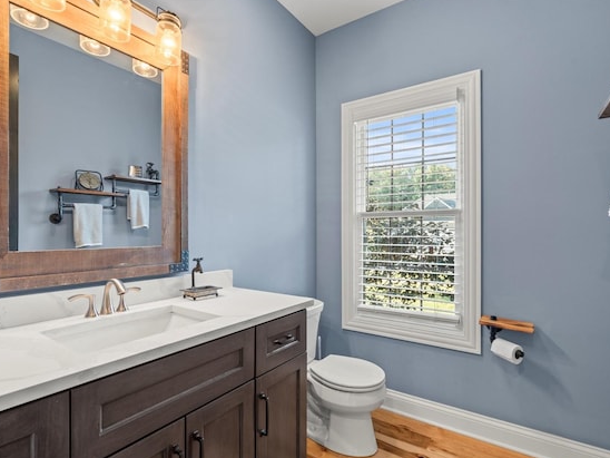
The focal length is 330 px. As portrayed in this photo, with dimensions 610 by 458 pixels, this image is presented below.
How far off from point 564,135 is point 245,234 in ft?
5.96

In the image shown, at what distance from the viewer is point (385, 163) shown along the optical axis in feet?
7.77

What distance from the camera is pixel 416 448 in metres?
1.89

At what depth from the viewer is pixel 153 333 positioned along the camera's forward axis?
1.30 m

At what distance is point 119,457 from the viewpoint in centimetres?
80

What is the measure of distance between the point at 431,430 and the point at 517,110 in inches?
77.4

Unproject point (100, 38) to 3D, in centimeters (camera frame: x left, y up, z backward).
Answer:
(81, 75, -133)

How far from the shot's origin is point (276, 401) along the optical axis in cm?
129

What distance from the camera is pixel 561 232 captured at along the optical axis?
179 cm

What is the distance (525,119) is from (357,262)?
4.40 feet

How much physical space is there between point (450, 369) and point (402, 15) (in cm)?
236

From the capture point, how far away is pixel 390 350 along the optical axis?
2.33m

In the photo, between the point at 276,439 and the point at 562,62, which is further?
the point at 562,62

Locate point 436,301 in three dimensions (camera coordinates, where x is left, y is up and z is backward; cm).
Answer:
(-85, -47, -216)

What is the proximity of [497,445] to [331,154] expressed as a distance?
2.14m

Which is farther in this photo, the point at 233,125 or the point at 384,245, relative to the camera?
the point at 384,245

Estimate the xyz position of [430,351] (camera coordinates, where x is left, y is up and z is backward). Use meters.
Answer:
(-0.82, -0.80, -2.18)

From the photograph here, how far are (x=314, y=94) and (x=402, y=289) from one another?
165 centimetres

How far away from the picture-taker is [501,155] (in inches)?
76.7

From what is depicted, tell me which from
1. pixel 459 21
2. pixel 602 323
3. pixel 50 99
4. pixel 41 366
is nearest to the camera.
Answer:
pixel 41 366

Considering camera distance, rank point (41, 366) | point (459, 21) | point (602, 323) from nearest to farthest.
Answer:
point (41, 366)
point (602, 323)
point (459, 21)

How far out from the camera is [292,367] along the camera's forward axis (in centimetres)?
137
